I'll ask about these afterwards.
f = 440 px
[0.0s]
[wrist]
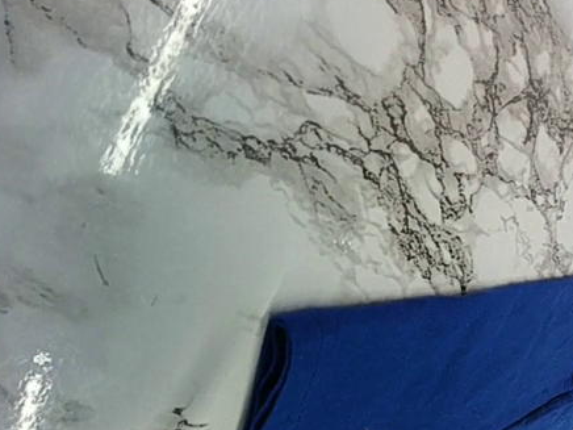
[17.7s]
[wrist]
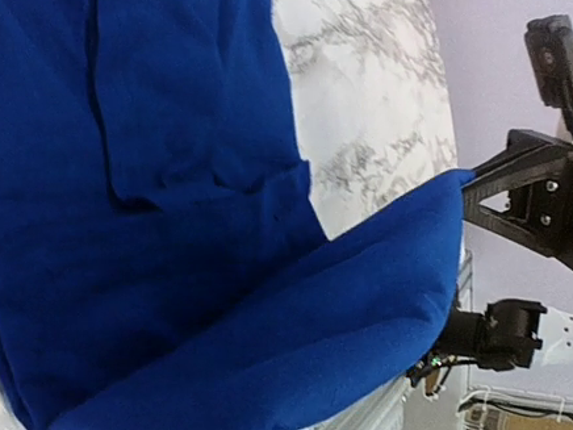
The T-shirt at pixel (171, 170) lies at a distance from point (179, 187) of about 1.0 cm.
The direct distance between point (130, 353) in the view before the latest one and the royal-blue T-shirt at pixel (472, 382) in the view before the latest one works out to 18.4 cm.
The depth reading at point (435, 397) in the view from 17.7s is 60.9 cm.
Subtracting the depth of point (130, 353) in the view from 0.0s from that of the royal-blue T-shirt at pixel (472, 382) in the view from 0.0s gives 10.2 cm.
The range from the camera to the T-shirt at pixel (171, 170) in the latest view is 21.9 cm.
